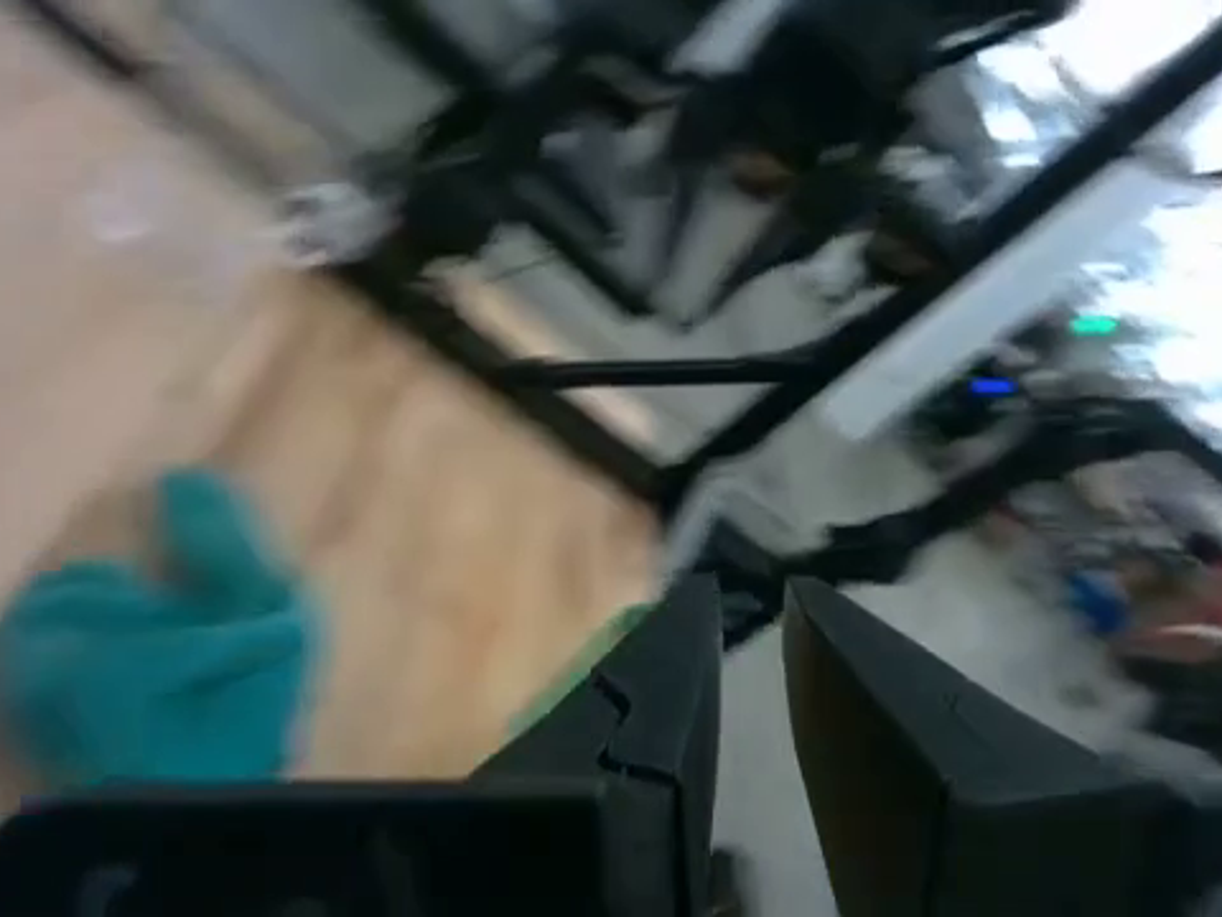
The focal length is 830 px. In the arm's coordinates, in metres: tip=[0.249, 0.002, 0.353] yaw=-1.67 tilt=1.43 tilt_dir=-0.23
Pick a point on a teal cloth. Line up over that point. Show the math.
Teal cloth: pixel (148, 673)
Spot straight below the gripper: below the image
Offset right in the image: about -0.050 m
Offset up in the image: about 0.168 m
Image right, in the arm's axes = (cos(yaw), sin(yaw)) = (cos(-1.67), sin(-1.67)) = (-0.099, -0.995)
Image up, in the arm's axes = (-sin(yaw), cos(yaw)) = (0.995, -0.099)
Move = offset right * image right + offset up * image up = -0.050 * (-0.099, -0.995) + 0.168 * (0.995, -0.099) = (0.172, 0.033) m
Target = tip + move = (0.249, 0.002) + (0.172, 0.033) = (0.421, 0.035) m
Length of the move = sqrt(0.172^2 + 0.033^2) = 0.175 m
Already lined up (within 0.02 m)? 0.175 >= 0.02, so no
